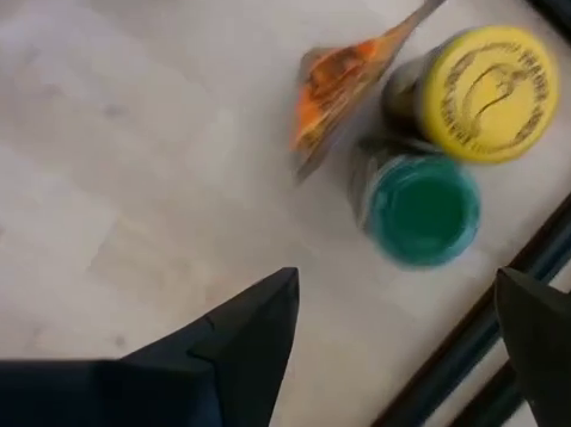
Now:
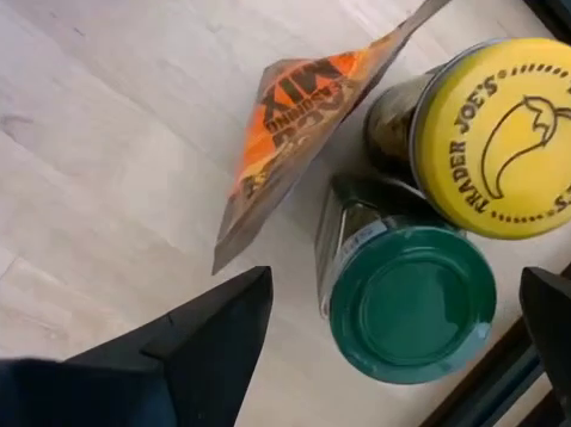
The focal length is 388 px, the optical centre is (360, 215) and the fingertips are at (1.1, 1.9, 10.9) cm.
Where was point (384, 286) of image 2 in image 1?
[404, 196]
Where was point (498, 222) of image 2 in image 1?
[478, 151]
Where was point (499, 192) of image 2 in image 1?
[477, 131]
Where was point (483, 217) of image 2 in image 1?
[466, 148]
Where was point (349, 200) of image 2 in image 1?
[373, 151]
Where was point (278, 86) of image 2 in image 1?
[317, 69]
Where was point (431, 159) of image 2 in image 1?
[429, 113]
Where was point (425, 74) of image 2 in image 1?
[425, 54]
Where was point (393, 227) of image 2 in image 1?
[405, 160]
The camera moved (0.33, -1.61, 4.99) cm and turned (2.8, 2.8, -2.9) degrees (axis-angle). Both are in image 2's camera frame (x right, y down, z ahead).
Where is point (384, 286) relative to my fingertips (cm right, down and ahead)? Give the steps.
Same point in image 1: (404, 196)
Lens distortion: small
Without the rotation = (404, 196) rotated by (-2.8, -2.8, 2.9) degrees = (385, 217)
Disparity in y = 217 - 286 = -69 px
Pixels from centre = 217 - 215 = 2 px
Depth = (focal length * move down - pixels from centre * move ahead) / disparity = (388 * (-1.61) - 2 * 4.99) / (-69) = (-624.68 - 9.98) / (-69) = -634.66 / (-69) = 9.2 cm
Right of the camera = (x - centre x) * depth / focal length = (384 - 360) * 9.2 / 388 = 0.6 cm
Down from the camera = (y - centre y) * depth / focal length = (286 - 215) * 9.2 / 388 = 1.7 cm
From the fingertips = (right, down, depth) - fingertips = (0.6, 1.7, 9.2) - (1.1, 1.9, 10.9) = (-0.5, -0.2, -1.7) cm
Between the fingers? yes
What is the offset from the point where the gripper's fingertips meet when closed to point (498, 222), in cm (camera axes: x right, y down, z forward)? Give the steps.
Same point in image 1: (478, 151)
Lens distortion: small
Without the rotation = (478, 151) rotated by (-2.8, -2.8, 2.9) degrees = (459, 177)
Disparity in y = 177 - 222 = -45 px
Pixels from centre = 177 - 215 = -38 px
Depth = (focal length * move down - pixels from centre * move ahead) / disparity = (388 * (-1.61) - (-38) * 4.99) / (-45) = (-624.68 - (-189.62)) / (-45) = -435.06 / (-45) = 9.7 cm
Right of the camera = (x - centre x) * depth / focal length = (498 - 360) * 9.7 / 388 = 3.4 cm
Down from the camera = (y - centre y) * depth / focal length = (222 - 215) * 9.7 / 388 = 0.2 cm
From the fingertips = (right, down, depth) - fingertips = (3.4, 0.2, 9.7) - (1.1, 1.9, 10.9) = (2.3, -1.7, -1.2) cm
Between the fingers? no
